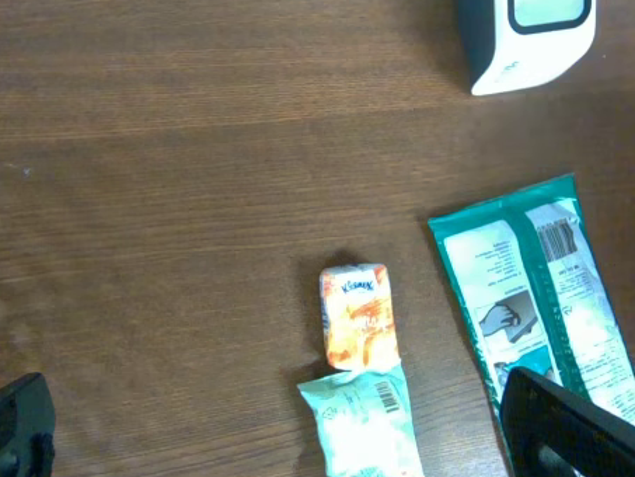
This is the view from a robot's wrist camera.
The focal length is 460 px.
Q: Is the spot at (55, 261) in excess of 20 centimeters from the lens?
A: yes
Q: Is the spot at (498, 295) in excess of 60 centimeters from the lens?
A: no
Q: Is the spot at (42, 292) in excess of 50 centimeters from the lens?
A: no
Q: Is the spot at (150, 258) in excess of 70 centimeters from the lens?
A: no
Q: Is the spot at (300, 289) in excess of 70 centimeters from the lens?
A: no
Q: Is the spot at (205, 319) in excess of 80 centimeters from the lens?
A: no
